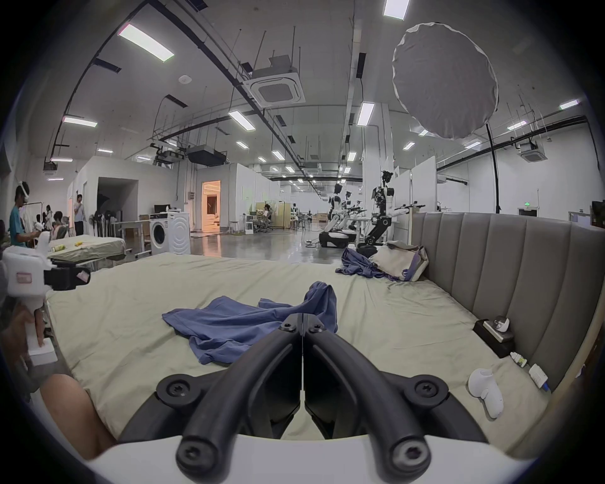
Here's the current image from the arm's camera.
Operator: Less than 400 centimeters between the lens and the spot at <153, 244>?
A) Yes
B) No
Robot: A
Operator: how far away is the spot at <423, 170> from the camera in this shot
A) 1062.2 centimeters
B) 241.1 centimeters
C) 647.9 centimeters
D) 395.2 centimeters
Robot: B
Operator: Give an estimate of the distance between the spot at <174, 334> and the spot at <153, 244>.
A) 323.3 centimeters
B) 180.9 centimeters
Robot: A
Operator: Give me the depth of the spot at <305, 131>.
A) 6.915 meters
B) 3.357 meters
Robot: A
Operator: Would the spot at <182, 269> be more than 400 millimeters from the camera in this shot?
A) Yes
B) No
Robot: A
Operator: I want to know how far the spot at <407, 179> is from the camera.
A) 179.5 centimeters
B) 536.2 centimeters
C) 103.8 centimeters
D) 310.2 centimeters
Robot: D
